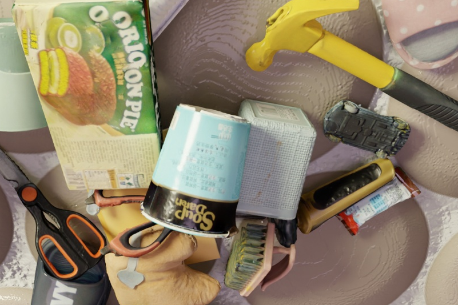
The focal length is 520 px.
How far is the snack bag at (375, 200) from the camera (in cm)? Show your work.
Endpoints: (347, 230), (409, 178)
Real span: about 10.5 cm
Span in the image = sqrt((409 - 347)^2 + (230 - 178)^2) = 81 px
Distance from the camera = focal length * real span / span in the image = 520 * 10.5 / 81 = 67.4 cm
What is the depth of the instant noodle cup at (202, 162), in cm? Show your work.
Endpoints: (213, 109), (181, 232)
Real span: about 13.3 cm
Span in the image = sqrt((213 - 181)^2 + (232 - 109)^2) = 127 px
Distance from the camera = focal length * real span / span in the image = 520 * 13.3 / 127 = 54.5 cm
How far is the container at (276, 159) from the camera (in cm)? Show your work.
Endpoints: (276, 103), (276, 218)
Real span: about 13.5 cm
Span in the image = 218 - 103 = 115 px
Distance from the camera = focal length * real span / span in the image = 520 * 13.5 / 115 = 61.0 cm
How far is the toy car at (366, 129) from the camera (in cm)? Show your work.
Endpoints: (325, 115), (405, 143)
Real span: about 10.1 cm
Span in the image = sqrt((405 - 325)^2 + (143 - 115)^2) = 85 px
Distance from the camera = focal length * real span / span in the image = 520 * 10.1 / 85 = 61.8 cm
